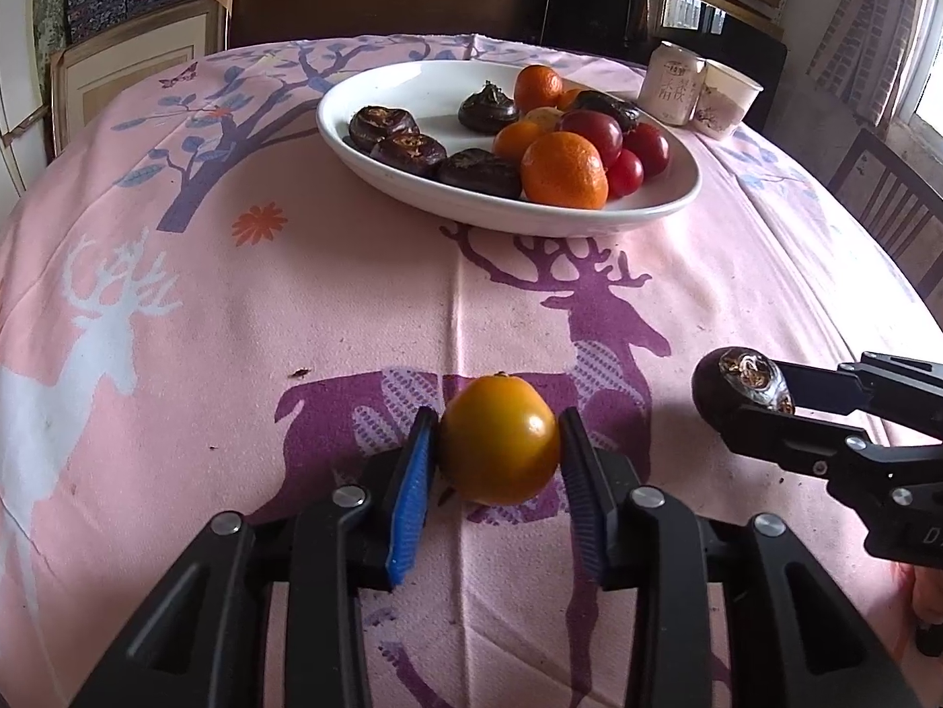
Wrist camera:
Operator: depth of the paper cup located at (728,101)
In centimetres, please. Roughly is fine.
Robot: 36 centimetres
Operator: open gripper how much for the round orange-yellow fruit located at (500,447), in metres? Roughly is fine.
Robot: 0.03 metres
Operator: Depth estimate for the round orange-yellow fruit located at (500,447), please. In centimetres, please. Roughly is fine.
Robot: 10 centimetres
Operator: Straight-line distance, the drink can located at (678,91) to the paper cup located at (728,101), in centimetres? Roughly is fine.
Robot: 6 centimetres
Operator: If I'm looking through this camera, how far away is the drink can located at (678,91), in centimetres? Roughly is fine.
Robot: 37 centimetres
